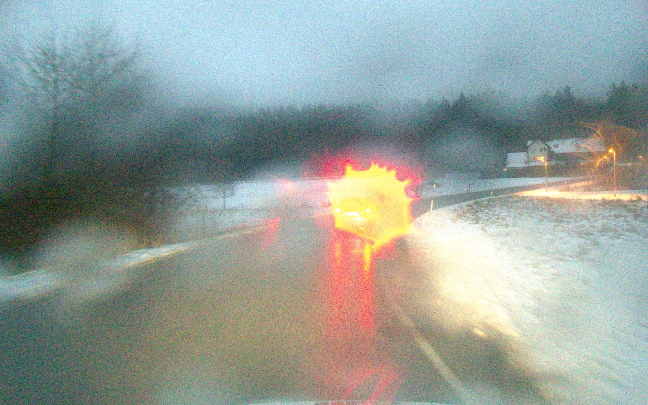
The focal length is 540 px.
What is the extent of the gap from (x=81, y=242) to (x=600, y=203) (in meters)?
41.6

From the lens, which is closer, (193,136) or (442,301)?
(442,301)

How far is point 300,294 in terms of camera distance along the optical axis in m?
8.87

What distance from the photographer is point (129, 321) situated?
6.81 meters

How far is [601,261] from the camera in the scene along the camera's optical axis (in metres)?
12.0

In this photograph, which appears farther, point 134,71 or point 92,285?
point 134,71

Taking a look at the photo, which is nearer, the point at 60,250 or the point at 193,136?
the point at 60,250

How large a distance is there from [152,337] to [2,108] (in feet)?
107

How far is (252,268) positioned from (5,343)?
6.57 m

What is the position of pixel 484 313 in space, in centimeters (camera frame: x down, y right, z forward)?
(149, 213, 748)

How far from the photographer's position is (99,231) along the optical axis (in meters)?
15.7

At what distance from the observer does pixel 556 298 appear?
902 centimetres

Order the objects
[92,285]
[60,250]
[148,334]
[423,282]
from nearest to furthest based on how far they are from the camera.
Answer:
[148,334] < [92,285] < [423,282] < [60,250]

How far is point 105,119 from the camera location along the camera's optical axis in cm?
2017

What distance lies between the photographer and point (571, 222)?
2513 centimetres

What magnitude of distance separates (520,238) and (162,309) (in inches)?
551

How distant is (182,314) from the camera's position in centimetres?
724

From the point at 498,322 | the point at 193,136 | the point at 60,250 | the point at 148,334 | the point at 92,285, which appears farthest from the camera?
the point at 193,136

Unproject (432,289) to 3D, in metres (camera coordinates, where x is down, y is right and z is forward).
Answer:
(1.55, 1.86, 9.87)

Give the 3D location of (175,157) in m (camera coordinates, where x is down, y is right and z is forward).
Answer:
(-1.66, -6.40, 22.70)

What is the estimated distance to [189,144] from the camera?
23.4 meters

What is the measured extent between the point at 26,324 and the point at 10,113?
1228 inches

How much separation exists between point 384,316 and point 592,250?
30.3 feet
